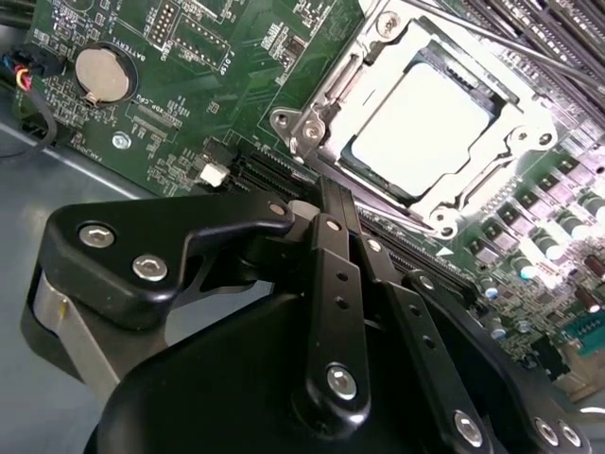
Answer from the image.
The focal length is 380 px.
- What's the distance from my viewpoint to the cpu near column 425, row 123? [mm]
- about 144 millimetres
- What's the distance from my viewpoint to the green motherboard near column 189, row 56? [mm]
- about 142 millimetres
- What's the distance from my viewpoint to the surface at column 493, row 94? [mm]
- about 141 millimetres
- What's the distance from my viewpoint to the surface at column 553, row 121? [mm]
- about 150 millimetres
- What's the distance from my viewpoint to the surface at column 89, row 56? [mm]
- about 137 millimetres
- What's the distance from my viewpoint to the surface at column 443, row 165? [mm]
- about 155 millimetres
